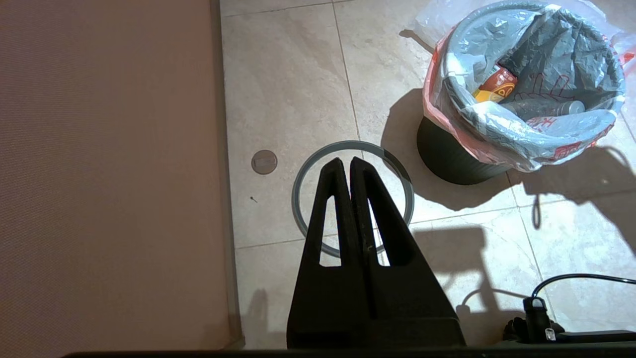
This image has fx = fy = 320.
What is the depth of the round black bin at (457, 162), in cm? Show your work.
Physical size ≈ 16.4 cm
Opposite edges: (417, 137), (485, 179)
Apparent size = √((485 − 417)² + (179 − 137)²) = 80 px
Distance = focal length × physical size ÷ apparent size = 320 × 16.4 ÷ 80 = 65.6 cm
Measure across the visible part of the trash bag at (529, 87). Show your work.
Physical size ≈ 24.9 cm
Opposite edges: (456, 26), (594, 142)
Apparent size = √((594 − 456)² + (142 − 26)²) = 180 px
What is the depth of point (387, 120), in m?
0.749
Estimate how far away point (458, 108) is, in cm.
43.5
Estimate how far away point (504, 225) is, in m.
0.665
